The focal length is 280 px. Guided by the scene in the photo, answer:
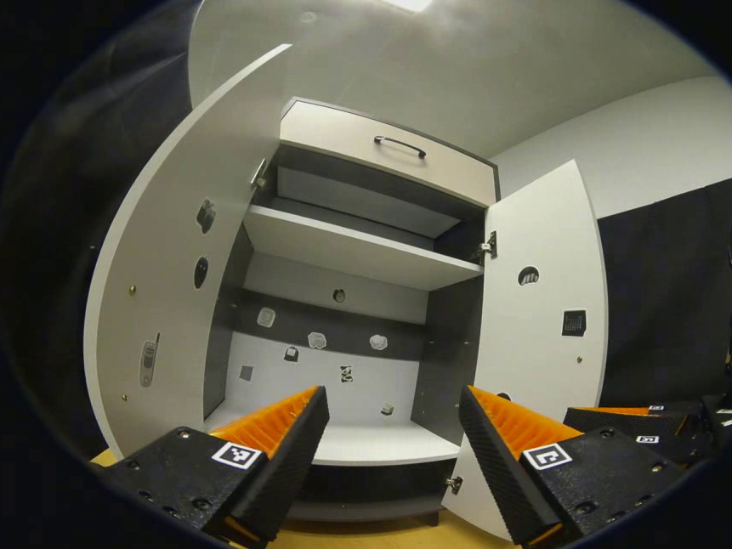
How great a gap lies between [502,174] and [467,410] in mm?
2240

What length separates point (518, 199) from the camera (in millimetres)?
425

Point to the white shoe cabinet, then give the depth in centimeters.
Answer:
(354, 252), 52.5 centimeters

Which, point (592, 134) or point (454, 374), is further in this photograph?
point (592, 134)

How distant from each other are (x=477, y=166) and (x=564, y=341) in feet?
1.557

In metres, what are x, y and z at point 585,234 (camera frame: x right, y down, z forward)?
(0.289, -0.060, 0.271)

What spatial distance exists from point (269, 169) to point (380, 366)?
0.607 m

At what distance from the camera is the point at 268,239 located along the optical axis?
20.50 inches

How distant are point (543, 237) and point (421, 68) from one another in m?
1.619

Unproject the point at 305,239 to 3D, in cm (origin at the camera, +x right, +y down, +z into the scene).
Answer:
(-11.0, -7.1, 47.9)

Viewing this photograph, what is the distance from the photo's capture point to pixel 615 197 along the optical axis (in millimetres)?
893

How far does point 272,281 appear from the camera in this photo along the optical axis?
2.203 feet

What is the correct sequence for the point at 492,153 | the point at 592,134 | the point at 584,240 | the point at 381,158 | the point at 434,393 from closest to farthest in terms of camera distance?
the point at 584,240
the point at 381,158
the point at 434,393
the point at 592,134
the point at 492,153

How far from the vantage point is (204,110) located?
0.143 m

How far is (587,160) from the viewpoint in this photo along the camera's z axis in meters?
1.091

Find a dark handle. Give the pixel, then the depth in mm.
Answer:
(403, 144), 484 mm

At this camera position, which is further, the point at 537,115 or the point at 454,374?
the point at 537,115

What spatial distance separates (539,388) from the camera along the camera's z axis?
0.942 feet

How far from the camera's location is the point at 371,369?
697mm
